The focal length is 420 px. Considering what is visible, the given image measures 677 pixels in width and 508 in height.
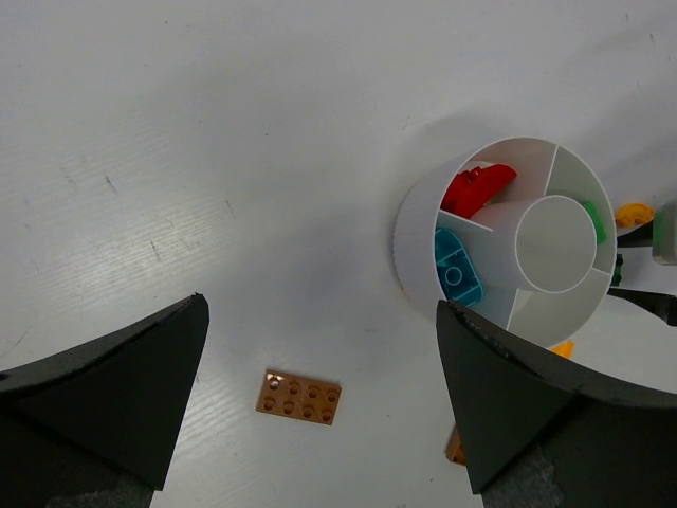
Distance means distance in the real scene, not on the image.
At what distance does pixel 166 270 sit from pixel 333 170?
6.03 inches

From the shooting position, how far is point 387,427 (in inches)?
14.11

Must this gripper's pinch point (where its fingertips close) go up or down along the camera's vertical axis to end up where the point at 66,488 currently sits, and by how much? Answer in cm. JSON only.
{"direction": "down", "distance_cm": 2.5}

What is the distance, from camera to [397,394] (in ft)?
1.181

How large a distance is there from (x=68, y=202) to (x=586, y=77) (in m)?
0.472

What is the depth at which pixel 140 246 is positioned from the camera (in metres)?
0.308

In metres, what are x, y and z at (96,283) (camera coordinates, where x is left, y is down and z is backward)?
(0.176, 0.019, -0.302)

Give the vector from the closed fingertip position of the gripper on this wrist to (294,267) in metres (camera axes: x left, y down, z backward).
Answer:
(0.028, -0.009, -0.187)

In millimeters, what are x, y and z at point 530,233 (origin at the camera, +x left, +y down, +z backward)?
(-128, -15, -272)

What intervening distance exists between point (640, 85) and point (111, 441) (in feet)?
1.748

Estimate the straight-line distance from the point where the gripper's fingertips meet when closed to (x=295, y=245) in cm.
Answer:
19.1

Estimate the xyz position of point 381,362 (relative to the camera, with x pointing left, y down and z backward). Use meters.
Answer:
(-0.038, 0.091, -0.356)

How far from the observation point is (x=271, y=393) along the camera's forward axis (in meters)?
0.327

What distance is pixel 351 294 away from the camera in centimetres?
34.8

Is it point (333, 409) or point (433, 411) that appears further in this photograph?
point (433, 411)

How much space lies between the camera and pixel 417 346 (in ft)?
1.193

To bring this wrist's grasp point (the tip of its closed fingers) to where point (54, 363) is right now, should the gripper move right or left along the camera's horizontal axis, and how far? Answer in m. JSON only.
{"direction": "left", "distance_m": 0.053}

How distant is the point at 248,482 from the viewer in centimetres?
33.0

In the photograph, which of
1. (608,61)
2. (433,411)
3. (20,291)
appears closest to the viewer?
(20,291)

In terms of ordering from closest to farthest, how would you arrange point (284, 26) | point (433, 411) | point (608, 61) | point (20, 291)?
1. point (20, 291)
2. point (284, 26)
3. point (433, 411)
4. point (608, 61)

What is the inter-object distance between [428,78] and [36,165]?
316 millimetres

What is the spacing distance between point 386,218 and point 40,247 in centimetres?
26.3

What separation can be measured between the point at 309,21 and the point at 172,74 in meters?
0.118

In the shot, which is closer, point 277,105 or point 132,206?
point 132,206

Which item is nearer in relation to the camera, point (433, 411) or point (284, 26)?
point (284, 26)

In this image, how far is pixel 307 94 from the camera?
1.102 feet

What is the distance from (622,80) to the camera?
0.413 metres
